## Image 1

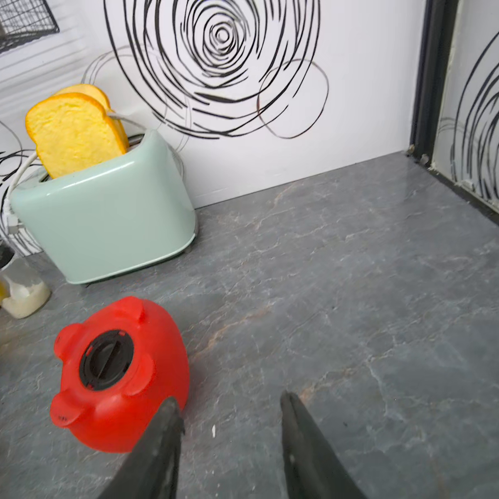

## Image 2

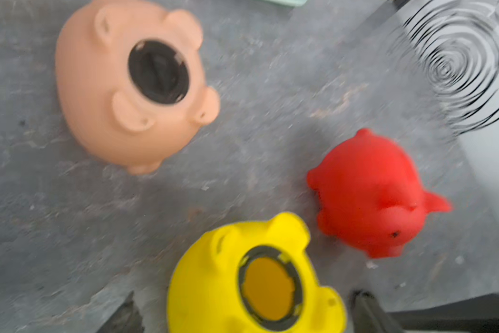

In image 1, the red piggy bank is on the left.
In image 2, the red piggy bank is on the right.
